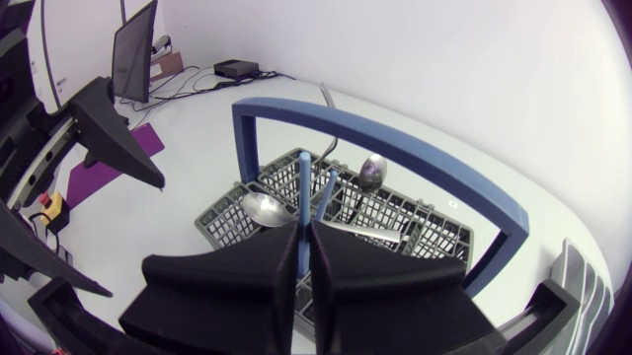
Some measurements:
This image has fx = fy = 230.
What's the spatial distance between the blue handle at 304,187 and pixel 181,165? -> Going straight from the blue handle at 304,187 to pixel 181,165 covers 17.2in.
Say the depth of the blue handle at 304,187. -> The distance from the camera to the blue handle at 304,187 is 3.9in.
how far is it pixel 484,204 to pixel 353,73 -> Pixel 353,73 lies at a distance from pixel 484,204 of about 26.8in.
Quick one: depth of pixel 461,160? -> Looking through the camera, pixel 461,160 is about 17.3in away.
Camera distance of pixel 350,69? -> Looking through the camera, pixel 350,69 is about 26.6in away.
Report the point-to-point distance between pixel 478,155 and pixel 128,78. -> distance from pixel 478,155 to pixel 128,78 is roughly 49.2in
